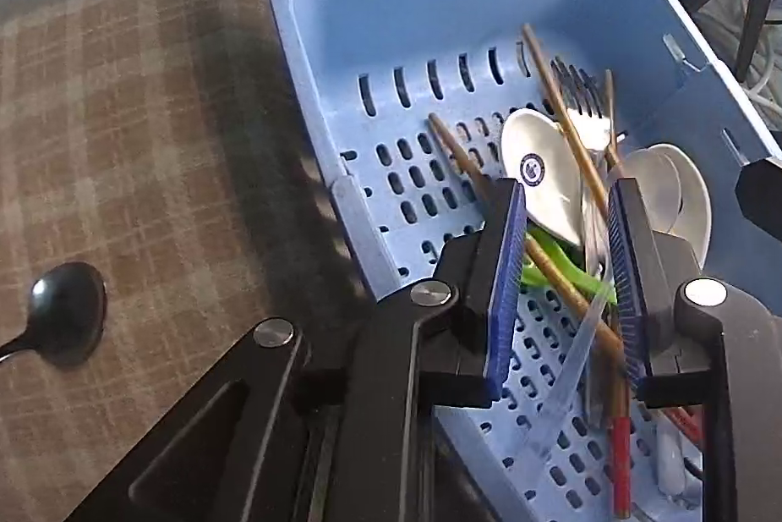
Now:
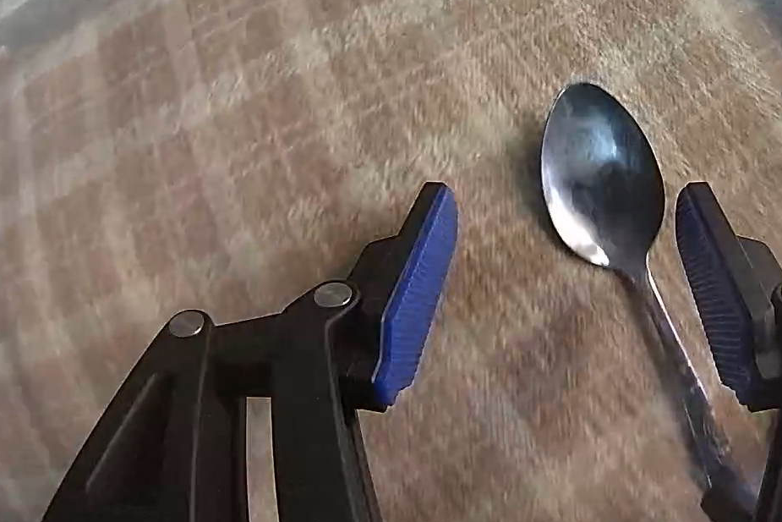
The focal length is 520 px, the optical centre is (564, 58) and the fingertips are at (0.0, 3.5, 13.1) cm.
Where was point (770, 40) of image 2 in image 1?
[218, 197]
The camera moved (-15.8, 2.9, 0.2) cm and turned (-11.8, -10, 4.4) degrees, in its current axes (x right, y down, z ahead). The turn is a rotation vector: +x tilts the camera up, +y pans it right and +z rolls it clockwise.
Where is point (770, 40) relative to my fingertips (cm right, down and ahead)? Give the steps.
Match in image 1: (218, 197)
Lens distortion: too large to triangulate
Depth by eye: about 17.1 cm
Right of the camera: about 7.2 cm
Down from the camera: about -0.7 cm
Offset = (right, down, depth) - fingertips = (7.2, -0.7, 17.1) - (0.0, 3.5, 13.1) = (7.2, -4.2, 4.0) cm
Between the fingers? no
